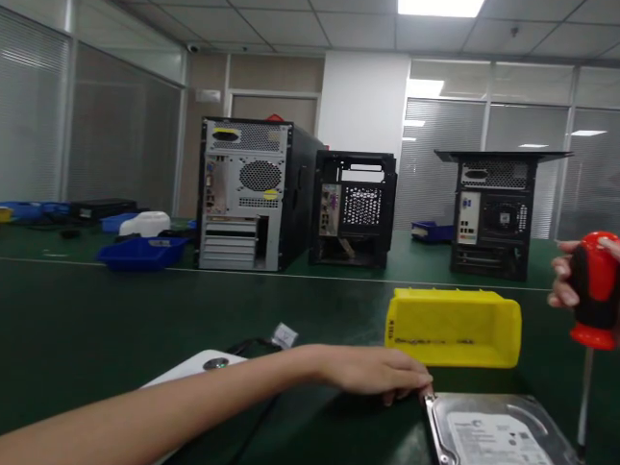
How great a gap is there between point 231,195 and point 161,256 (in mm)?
216

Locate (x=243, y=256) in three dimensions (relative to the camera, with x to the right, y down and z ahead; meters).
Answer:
(-0.136, 0.063, 0.738)

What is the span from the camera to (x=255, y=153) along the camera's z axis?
2.136 ft

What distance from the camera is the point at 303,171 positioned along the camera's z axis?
28.57 inches

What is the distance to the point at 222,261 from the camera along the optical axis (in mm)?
754

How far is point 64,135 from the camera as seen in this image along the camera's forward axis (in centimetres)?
294.4

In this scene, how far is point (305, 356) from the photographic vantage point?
0.27 meters

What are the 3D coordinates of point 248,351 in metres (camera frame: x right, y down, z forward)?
(-0.062, 0.175, 0.410)

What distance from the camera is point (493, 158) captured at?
1.919ft

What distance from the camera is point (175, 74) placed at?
143.26 inches

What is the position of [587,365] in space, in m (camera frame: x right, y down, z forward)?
(0.196, 0.129, 0.201)

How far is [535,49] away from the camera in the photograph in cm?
198.6

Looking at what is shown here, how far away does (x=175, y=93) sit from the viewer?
3.80 meters
